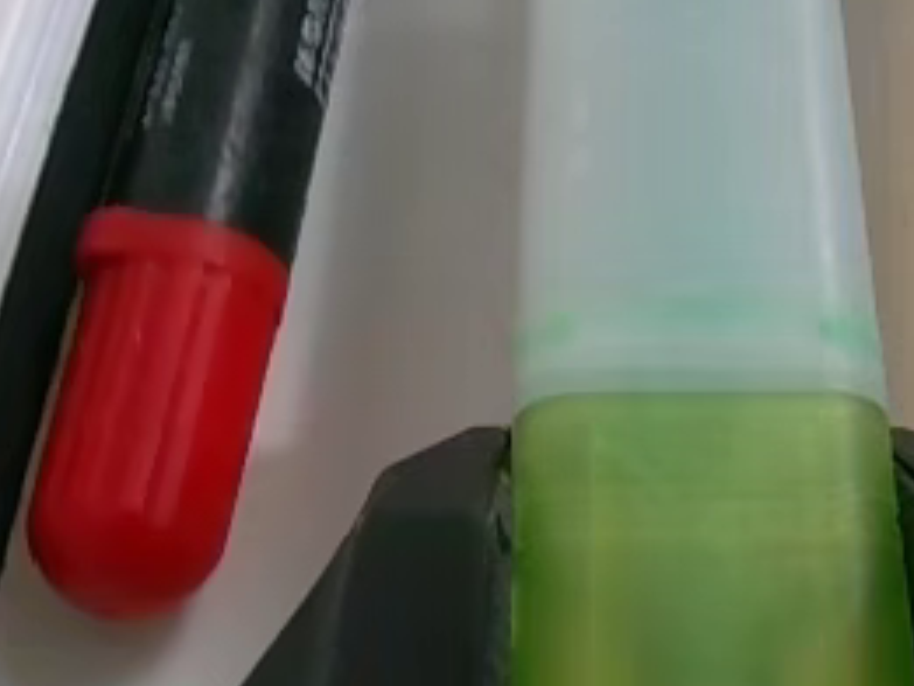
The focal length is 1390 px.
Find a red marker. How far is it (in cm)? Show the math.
Location: (187, 260)
Edge pixels: (147, 74), (322, 111)
Size in the image = sqrt((322 - 147)**2 + (111 - 74)**2) = 179 px
True size ~ 1.6 cm
Depth = focal length * true size / size in the image = 1390 * 1.6 / 179 = 12.4 cm
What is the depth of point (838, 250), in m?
0.100
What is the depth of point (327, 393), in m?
0.128
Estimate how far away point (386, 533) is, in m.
0.081
